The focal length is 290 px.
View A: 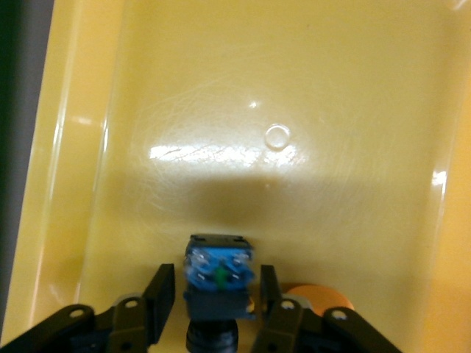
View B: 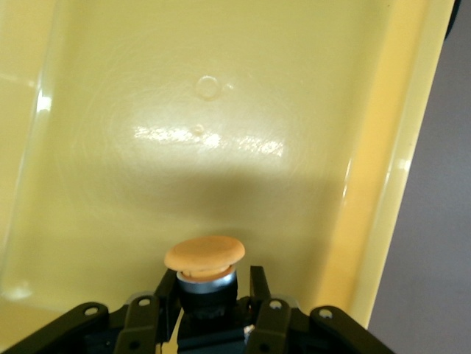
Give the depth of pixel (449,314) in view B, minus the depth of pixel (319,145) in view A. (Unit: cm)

3.0 cm

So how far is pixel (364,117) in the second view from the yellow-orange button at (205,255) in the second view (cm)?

around 14.2 cm

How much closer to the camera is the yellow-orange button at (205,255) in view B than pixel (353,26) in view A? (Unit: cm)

3.7 cm

